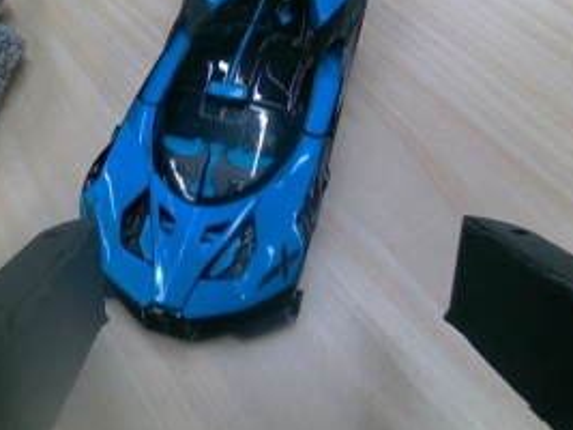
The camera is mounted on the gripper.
Query: I want to know how far the car located at (232, 162) is from the point at (43, 370).
[A] 32.4 cm [B] 7.8 cm [C] 15.9 cm [D] 3.9 cm
Result: B
Query: How far off is the car located at (232, 162) from whoever took this picture?
[A] 18.8 cm [B] 38.6 cm [C] 26.9 cm [D] 13.1 cm
Result: D
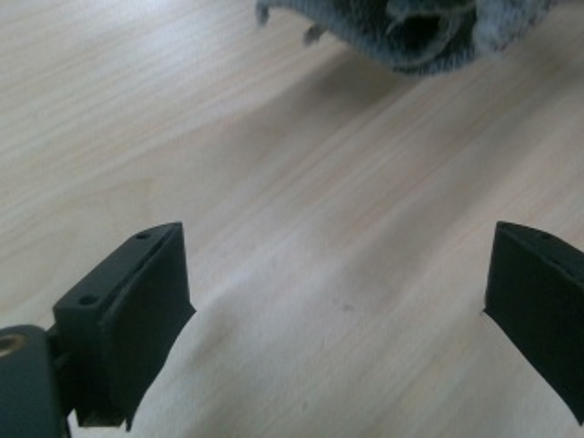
Query: I want to know how far the point at (535, 329) is from the point at (564, 260).
[A] 2.7 cm [B] 1.5 cm
Result: B
Query: How far off is the point at (108, 68) from whoever took this picture?
[A] 48.3 cm [B] 28.6 cm [C] 16.9 cm
Result: C
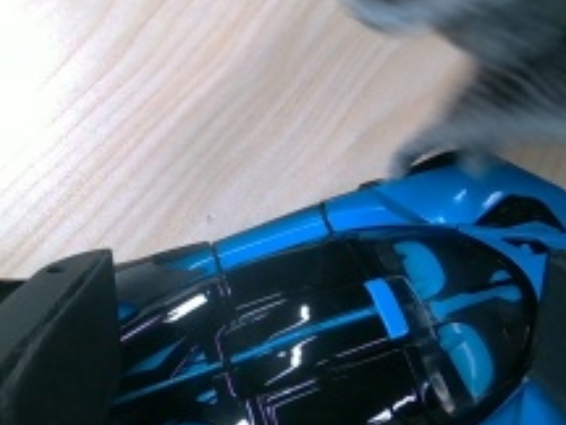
Query: I want to know how far the point at (412, 45) is from the point at (284, 379).
[A] 6.2 cm [B] 12.7 cm
Result: B
Query: How far off is the point at (538, 153) from whoever took this picture?
[A] 9.9 cm [B] 40.8 cm [C] 15.9 cm [D] 25.5 cm
Result: C
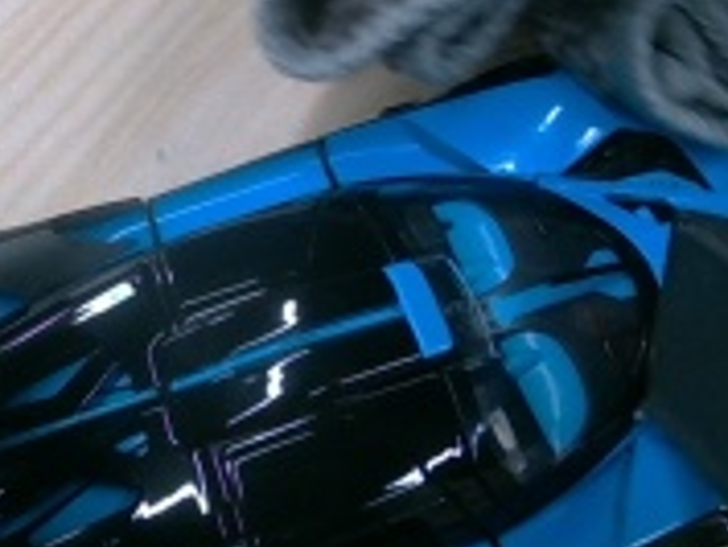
Query: I want to know how far the point at (347, 421) is from the point at (170, 310).
Result: 2.3 cm.
Query: How far off is the point at (14, 479) from whoever took this picture?
[A] 9.2 cm [B] 34.8 cm [C] 4.7 cm [D] 17.9 cm
Result: A
